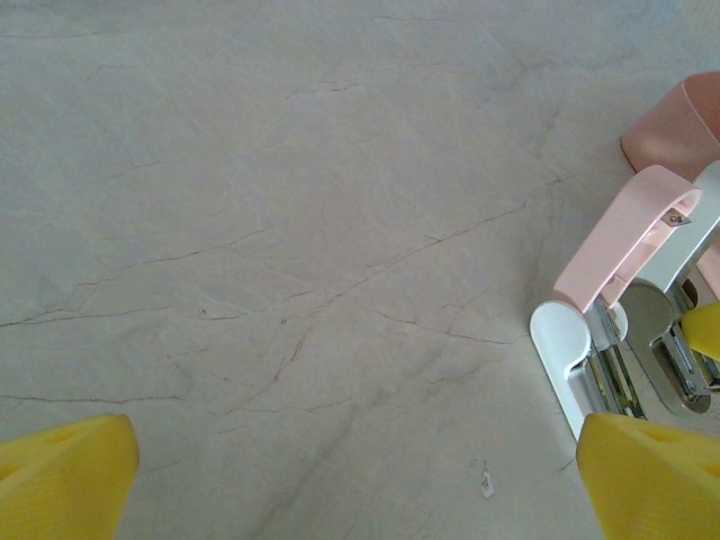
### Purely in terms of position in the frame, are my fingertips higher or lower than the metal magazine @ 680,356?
The fingertips are lower in the frame.

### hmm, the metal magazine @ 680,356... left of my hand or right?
Right for the metal magazine @ 680,356.

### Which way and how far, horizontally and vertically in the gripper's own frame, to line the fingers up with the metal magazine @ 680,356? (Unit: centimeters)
It's 14.5 centimeters to the right and 4.7 centimeters down.

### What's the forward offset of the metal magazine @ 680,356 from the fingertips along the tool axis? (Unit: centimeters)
About 9.0 centimeters, forward only.

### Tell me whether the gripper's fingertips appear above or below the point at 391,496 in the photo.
In the photo, the gripper's fingertips are above the point at 391,496.

